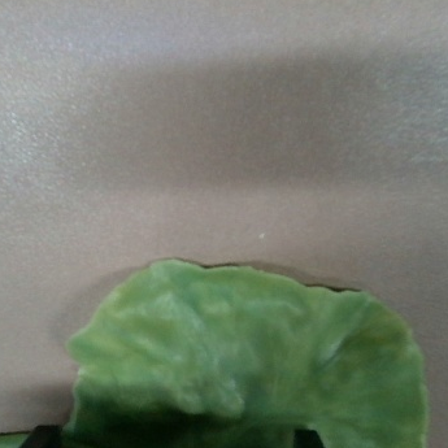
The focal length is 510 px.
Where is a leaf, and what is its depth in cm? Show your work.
Position in the image: (244, 410)
Edge pixels: (75, 413), (424, 447)
Apparent span = √((424 - 75)² + (447 - 413)²) = 351 px
True span ≈ 10.3 cm
Distance = focal length × true span / apparent span = 510 × 10.3 / 351 = 15.0 cm
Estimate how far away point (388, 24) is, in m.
0.12
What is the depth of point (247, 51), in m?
0.12
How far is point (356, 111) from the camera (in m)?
0.13
